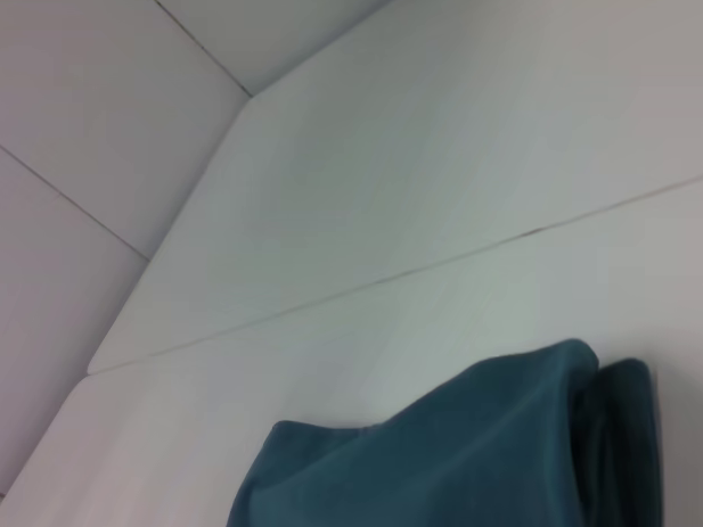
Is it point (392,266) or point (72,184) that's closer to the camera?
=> point (392,266)
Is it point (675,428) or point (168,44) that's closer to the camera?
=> point (675,428)
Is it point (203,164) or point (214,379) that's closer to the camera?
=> point (214,379)
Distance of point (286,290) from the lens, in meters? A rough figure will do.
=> 0.66
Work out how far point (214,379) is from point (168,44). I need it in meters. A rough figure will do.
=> 0.73
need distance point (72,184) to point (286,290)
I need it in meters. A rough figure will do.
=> 0.52
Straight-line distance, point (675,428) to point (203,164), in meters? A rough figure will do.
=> 1.00
